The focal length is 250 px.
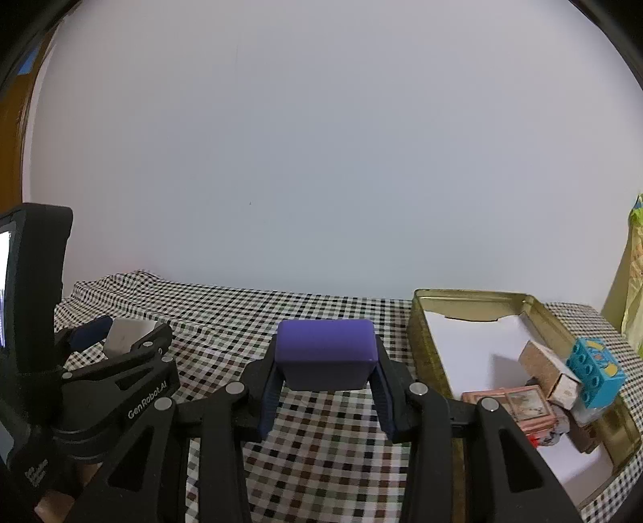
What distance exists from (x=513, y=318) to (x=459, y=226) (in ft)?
0.53

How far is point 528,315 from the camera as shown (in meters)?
0.26

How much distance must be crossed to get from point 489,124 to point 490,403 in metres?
0.38

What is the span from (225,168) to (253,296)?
21.5cm

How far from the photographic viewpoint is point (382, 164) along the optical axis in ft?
1.05

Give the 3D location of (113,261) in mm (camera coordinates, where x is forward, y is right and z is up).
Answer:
(454, -537, 29)

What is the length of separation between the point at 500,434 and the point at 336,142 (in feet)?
1.17

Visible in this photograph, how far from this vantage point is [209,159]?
0.35 meters

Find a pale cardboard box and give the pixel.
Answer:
(547,368)

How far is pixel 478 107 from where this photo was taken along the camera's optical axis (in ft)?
0.83

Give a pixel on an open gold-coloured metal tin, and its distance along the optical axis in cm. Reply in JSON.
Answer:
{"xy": [474, 298], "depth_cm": 29.6}

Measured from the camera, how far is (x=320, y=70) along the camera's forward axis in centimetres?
26.9

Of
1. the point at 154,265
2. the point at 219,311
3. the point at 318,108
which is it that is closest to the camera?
the point at 318,108

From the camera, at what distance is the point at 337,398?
216mm

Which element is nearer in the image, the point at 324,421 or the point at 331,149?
the point at 324,421

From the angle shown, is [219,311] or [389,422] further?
[219,311]

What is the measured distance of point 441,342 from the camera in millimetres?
276

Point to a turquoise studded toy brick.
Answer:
[595,370]

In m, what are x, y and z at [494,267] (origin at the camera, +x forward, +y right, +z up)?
(0.350, 0.278, 0.010)

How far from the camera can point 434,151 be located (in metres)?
0.30

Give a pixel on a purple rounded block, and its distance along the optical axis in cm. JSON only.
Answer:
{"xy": [326, 352], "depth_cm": 8.6}
